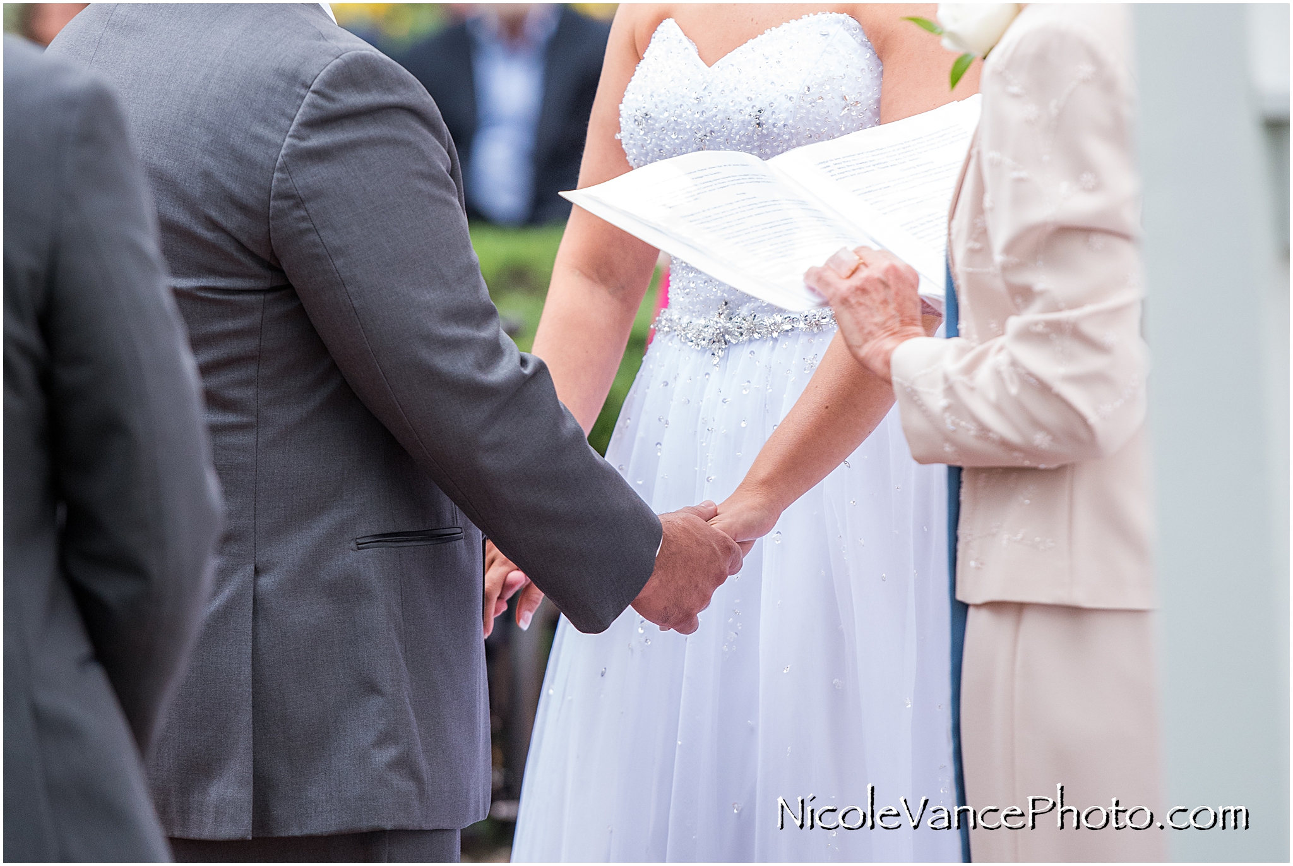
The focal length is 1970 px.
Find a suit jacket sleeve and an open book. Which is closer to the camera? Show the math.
Suit jacket sleeve: pixel (128, 421), depth ~ 170.1 cm
Open book: pixel (802, 204), depth ~ 233.8 cm
Comparison: 170.1 < 233.8
Answer: suit jacket sleeve
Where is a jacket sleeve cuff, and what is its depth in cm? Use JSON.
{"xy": [922, 398], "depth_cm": 199.7}
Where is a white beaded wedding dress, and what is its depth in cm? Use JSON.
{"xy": [797, 595], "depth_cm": 262.9}
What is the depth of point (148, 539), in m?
1.73
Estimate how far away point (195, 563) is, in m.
1.76
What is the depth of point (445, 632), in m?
2.31
